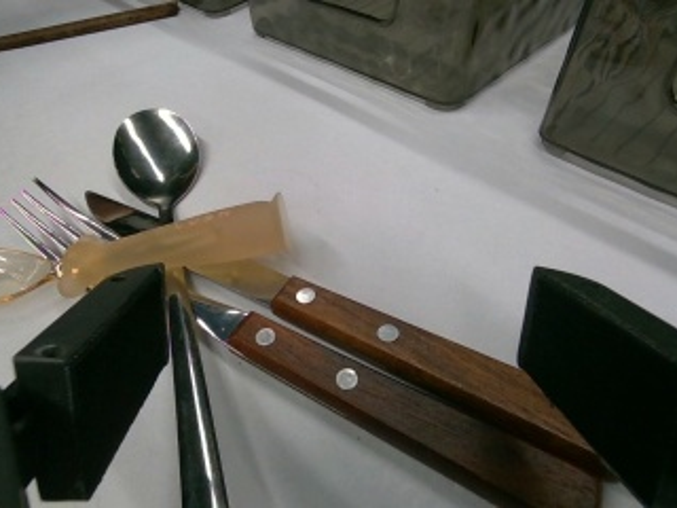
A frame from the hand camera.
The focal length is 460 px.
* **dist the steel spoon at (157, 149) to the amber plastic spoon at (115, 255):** 6.5 centimeters
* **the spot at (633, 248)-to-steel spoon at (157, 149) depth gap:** 3.3 centimeters
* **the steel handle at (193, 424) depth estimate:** 12.0 centimeters
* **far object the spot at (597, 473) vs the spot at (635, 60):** the spot at (635, 60)
